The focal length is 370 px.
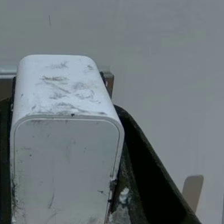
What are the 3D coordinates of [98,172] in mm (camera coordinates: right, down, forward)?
(-4, 17, 104)

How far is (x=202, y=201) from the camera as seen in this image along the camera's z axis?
0.301m

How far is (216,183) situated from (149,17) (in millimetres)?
138

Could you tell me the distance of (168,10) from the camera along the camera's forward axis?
23.3 cm

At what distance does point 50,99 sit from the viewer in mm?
101

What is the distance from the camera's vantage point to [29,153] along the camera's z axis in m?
0.097

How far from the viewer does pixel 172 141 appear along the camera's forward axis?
27.2cm

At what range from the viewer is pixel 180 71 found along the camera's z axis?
0.823 ft

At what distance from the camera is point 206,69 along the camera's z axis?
0.255 m

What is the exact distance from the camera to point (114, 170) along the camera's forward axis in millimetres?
104

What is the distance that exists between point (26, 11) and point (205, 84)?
0.125 metres

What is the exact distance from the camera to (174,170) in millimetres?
283

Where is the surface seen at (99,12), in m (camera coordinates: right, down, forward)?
(-0.009, -0.059, 0.223)

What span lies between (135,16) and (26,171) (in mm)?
154

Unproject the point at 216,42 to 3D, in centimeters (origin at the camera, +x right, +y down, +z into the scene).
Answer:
(6.2, -4.3, 24.9)
